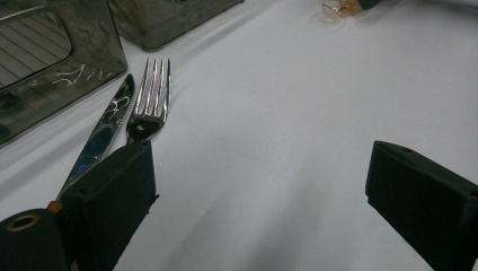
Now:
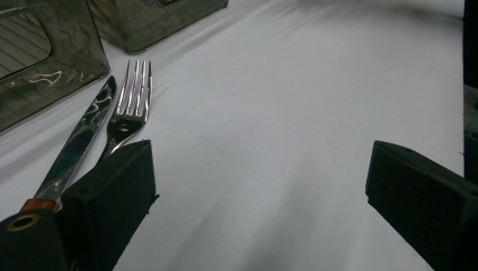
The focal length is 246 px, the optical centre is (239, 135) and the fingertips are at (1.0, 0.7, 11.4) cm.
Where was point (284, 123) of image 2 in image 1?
[305, 124]
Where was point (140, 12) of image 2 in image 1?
[158, 9]
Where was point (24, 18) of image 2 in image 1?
[45, 17]
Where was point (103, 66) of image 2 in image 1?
[121, 63]
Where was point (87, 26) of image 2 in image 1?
[106, 24]
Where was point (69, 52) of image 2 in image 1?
[88, 50]
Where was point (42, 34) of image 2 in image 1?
[62, 33]
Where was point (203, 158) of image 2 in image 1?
[223, 161]
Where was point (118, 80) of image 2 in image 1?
[136, 79]
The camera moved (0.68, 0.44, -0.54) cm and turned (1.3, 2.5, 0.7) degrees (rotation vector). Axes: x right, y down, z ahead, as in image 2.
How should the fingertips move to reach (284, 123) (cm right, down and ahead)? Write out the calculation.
Same point in image 1: (305, 124)
Lens distortion: small
Corrected for the turn = (305, 124) rotated by (-1.3, -2.5, -0.7) degrees = (293, 129)
Shift in x = 293 - 284 = 9 px, too small to triangulate
Depth ≈ 18.3 cm
Right of the camera = (x - centre x) × depth / focal length = (284 - 239) × 18.3 / 246 = 3.3 cm
Down from the camera = (y - centre y) × depth / focal length = (123 - 135) × 18.3 / 246 = -0.9 cm
Offset = (right, down, depth) - fingertips = (3.3, -0.9, 18.3) - (1.0, 0.7, 11.4) = (2.3, -1.6, 6.9) cm
Between the fingers? no
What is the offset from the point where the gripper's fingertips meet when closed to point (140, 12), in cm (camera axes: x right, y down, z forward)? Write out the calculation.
Same point in image 1: (158, 9)
Lens distortion: small
Corrected for the turn = (158, 9) rotated by (-1.3, -2.5, -0.7) degrees = (145, 15)
Shift in x = 145 - 140 = 5 px, too small to triangulate
Depth ≈ 19.6 cm
Right of the camera ≈ -8.0 cm
Down from the camera ≈ -9.9 cm
Offset = (right, down, depth) - fingertips = (-8.0, -9.9, 19.6) - (1.0, 0.7, 11.4) = (-9.0, -10.6, 8.2) cm
Between the fingers? no
